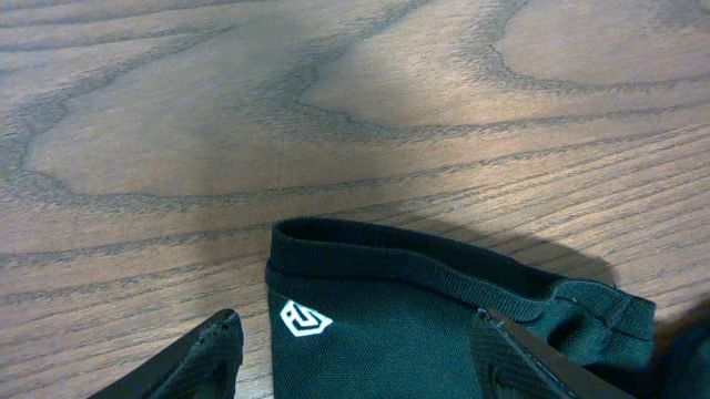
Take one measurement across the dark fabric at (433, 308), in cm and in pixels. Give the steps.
Real span ~ 15.2 cm
Opposite edges: (270, 308), (653, 308)
Span in the image = 653 - 270 = 383 px
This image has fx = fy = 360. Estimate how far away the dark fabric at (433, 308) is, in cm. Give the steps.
Distance = focal length * real span / span in the image = 360 * 15.2 / 383 = 14.3 cm
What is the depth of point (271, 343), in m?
0.140
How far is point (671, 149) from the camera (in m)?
0.166
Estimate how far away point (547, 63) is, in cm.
16.6
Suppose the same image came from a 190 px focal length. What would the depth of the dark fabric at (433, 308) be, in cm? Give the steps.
Distance = focal length * real span / span in the image = 190 * 15.2 / 383 = 7.5 cm
